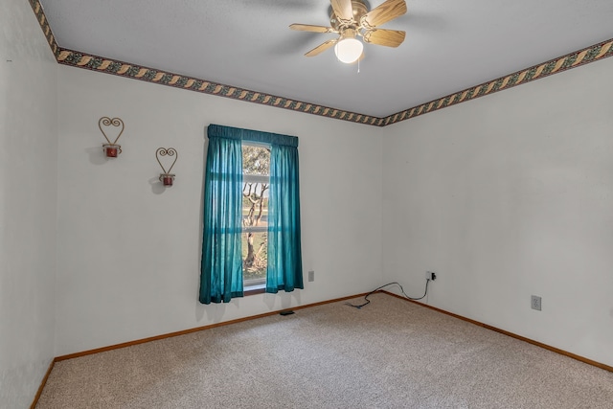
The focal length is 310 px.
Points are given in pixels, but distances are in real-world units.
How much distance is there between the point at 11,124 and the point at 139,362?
6.33 ft

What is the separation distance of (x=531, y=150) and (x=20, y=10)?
12.8 ft

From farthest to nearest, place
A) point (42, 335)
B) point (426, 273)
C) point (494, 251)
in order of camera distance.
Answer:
point (426, 273) > point (494, 251) > point (42, 335)

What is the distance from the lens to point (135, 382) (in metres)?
2.22

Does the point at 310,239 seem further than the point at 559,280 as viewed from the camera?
Yes

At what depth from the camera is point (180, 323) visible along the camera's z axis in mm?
3031

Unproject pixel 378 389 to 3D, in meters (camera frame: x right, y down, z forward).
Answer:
(0.51, 1.30, 2.15)

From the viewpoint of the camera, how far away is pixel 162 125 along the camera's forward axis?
2947 millimetres

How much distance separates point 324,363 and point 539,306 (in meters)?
2.05

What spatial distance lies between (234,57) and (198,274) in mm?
2092

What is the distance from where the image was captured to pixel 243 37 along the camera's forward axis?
2.33 m

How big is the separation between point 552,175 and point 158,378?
3.67 m

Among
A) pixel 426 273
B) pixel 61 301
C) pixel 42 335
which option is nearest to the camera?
pixel 42 335

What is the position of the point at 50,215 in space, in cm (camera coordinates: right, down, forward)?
(-195, 8, 233)

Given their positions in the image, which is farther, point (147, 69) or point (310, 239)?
point (310, 239)

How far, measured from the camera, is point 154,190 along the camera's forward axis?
2912mm

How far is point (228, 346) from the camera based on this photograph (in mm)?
2781

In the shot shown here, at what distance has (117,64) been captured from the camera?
271cm

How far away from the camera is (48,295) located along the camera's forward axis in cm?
231

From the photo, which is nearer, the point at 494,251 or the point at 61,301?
the point at 61,301

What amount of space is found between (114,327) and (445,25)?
3.62 metres

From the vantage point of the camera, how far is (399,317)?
3.51 m

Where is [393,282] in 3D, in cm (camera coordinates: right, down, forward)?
(123, 110, 434)
